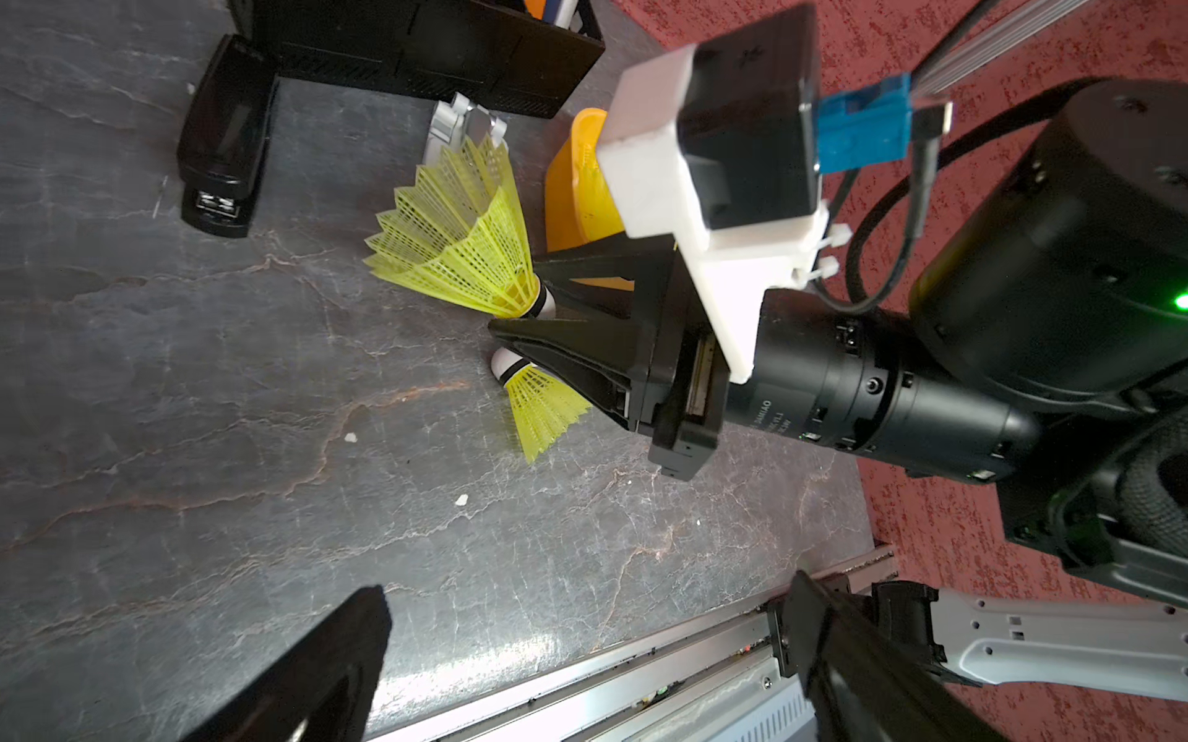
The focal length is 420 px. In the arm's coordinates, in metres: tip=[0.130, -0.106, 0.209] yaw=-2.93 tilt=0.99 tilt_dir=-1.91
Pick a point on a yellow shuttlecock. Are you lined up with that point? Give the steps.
Yellow shuttlecock: at (546, 405)
Spot straight below the gripper: (373, 552)
Error right in the image ~ 0.100 m
Error up in the image ~ 0.092 m
Image right, in the arm's axes = (cos(yaw), sin(yaw)) = (cos(-2.93), sin(-2.93)) = (-0.978, -0.210)
Image up, in the arm's axes = (-sin(yaw), cos(yaw)) = (0.210, -0.978)
Move = error right * image right + error up * image up = 0.100 * (-0.978, -0.210) + 0.092 * (0.210, -0.978) = (-0.078, -0.111) m
Goal = tip + move = (0.130, -0.106) + (-0.078, -0.111) = (0.052, -0.217) m
Length of the move = sqrt((-0.078)**2 + (-0.111)**2) = 0.136 m
Lined up (within 0.02 m)? 0.136 >= 0.02, so no
